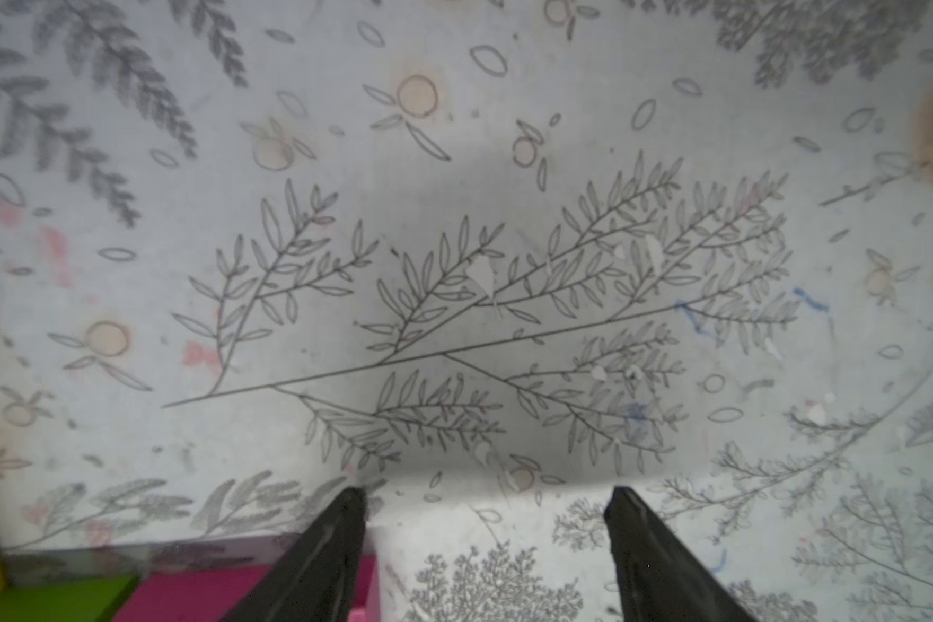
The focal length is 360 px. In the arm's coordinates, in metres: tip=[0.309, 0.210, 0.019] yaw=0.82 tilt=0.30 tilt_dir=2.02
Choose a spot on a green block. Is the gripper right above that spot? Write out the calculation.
Green block: at (86, 601)
Where the gripper would land: (485, 487)
Error right in the image ≈ -0.100 m
Error up in the image ≈ -0.017 m
Image right, in the arm's axes = (cos(yaw), sin(yaw)) = (cos(0.82), sin(0.82)) = (0.682, 0.731)
Image up, in the arm's axes = (-sin(yaw), cos(yaw)) = (-0.731, 0.682)
Move = error right * image right + error up * image up = -0.100 * (0.682, 0.731) + (-0.017) * (-0.731, 0.682) = (-0.056, -0.085) m
New position = tip + move = (0.309, 0.210) + (-0.056, -0.085) = (0.253, 0.125) m
Length of the move = sqrt((-0.056)^2 + (-0.085)^2) = 0.102 m
Lined up (within 0.02 m)? 0.102 >= 0.02, so no
